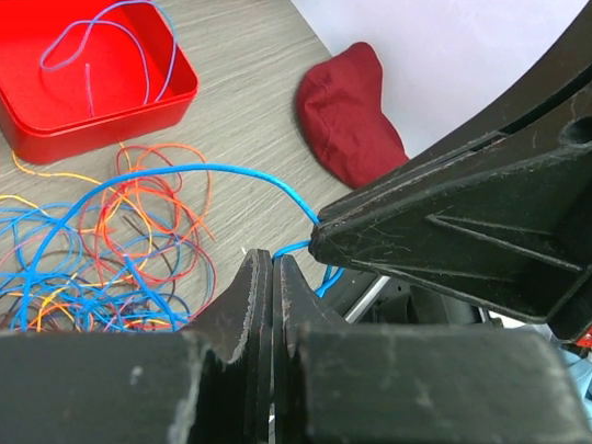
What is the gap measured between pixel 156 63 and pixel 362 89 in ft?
0.979

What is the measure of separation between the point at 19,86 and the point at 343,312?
1.394 feet

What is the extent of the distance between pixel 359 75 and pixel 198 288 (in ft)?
1.305

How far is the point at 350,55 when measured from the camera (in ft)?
2.139

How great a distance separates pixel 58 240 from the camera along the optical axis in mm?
374

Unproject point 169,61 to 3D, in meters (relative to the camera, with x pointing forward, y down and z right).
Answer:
(0.474, -0.180, -0.143)

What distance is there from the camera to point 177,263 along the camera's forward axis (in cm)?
42.7

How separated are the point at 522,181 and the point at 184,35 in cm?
51.7

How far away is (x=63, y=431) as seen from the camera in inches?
1.15

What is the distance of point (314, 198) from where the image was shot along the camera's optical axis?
1.832ft

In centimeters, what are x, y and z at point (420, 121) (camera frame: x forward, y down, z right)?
(69.9, -16.3, 20.1)

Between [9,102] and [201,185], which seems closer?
[9,102]

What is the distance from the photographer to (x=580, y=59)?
0.125 meters

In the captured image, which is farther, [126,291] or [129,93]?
[129,93]

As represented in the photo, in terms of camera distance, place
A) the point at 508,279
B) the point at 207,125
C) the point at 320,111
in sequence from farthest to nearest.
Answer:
the point at 320,111 → the point at 207,125 → the point at 508,279

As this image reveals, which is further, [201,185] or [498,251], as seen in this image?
[201,185]

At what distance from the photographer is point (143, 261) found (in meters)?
0.409

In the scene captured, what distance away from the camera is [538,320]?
141mm

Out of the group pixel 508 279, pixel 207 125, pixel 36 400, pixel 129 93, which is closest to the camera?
pixel 36 400

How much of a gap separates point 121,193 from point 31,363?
42.1 centimetres

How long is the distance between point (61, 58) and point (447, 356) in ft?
1.673

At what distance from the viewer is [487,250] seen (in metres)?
0.137

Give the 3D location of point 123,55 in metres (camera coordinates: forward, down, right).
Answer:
(0.476, -0.190, -0.197)
